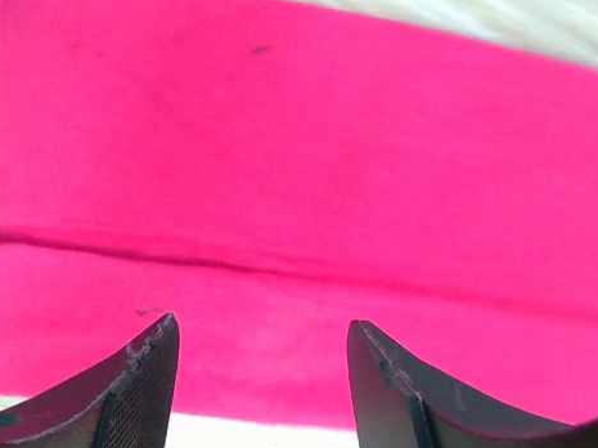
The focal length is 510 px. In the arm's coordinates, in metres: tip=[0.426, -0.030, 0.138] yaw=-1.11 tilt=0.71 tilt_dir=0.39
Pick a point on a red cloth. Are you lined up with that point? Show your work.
Red cloth: at (271, 170)
Spot straight below the gripper: (253, 264)
Error right in the picture: about 0.010 m
Error up in the picture: about 0.050 m
Picture right, in the arm's axes = (cos(yaw), sin(yaw)) = (cos(-1.11), sin(-1.11)) = (0.445, -0.896)
Picture up, in the arm's axes = (-sin(yaw), cos(yaw)) = (0.896, 0.445)
Move = error right * picture right + error up * picture up = 0.010 * (0.445, -0.896) + 0.050 * (0.896, 0.445) = (0.049, 0.013) m
Target = tip + move = (0.426, -0.030) + (0.049, 0.013) = (0.475, -0.017) m
Distance to move = sqrt(0.049^2 + 0.013^2) = 0.051 m
Lined up (within 0.02 m)? 0.051 >= 0.02, so no
